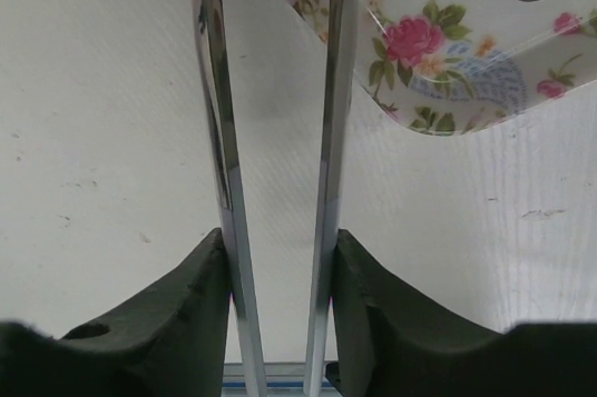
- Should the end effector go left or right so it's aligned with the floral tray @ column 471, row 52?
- Right!
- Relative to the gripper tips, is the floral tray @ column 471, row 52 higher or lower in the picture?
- Higher
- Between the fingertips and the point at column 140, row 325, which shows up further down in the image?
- The point at column 140, row 325
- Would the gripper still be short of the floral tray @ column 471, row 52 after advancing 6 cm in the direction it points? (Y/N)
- N
